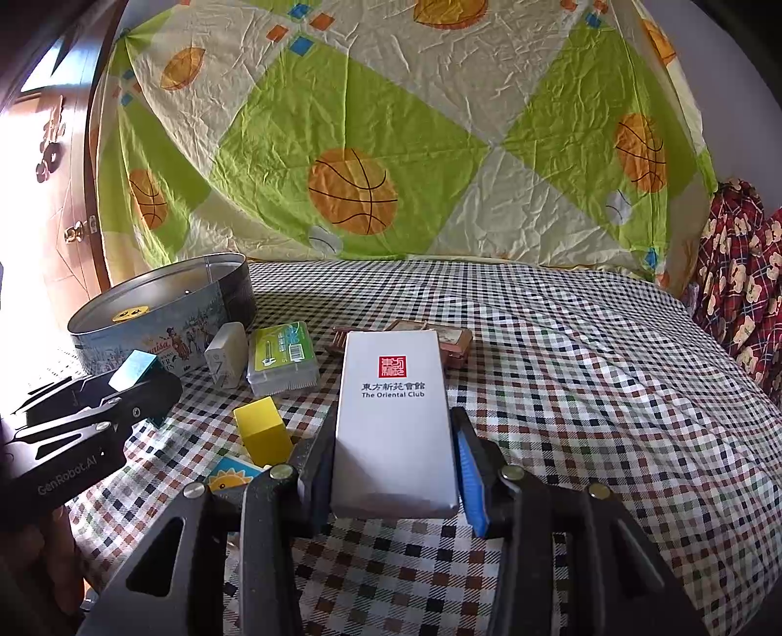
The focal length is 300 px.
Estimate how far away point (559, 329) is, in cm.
28.6
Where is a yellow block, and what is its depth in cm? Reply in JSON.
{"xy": [262, 427], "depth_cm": 13.9}
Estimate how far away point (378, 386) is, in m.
0.113
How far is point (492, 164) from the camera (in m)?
0.411
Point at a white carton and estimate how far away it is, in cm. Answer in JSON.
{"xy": [395, 469], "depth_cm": 9.0}
